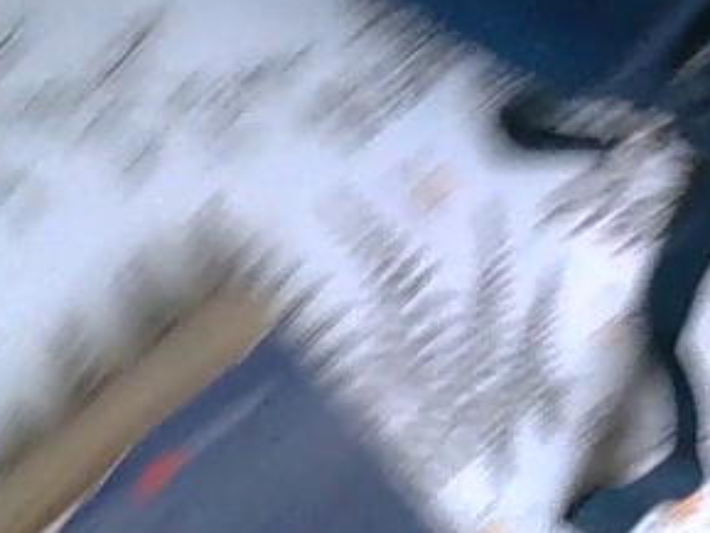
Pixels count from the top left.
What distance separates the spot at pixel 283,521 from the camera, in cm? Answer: Roughly 21.9 centimeters
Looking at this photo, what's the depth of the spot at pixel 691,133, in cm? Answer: Roughly 22.7 centimeters
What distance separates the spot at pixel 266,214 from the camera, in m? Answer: Roughly 0.219 meters
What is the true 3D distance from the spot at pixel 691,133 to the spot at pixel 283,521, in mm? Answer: Roughly 134 millimeters
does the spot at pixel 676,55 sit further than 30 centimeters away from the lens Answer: No
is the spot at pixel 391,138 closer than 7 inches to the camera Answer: No
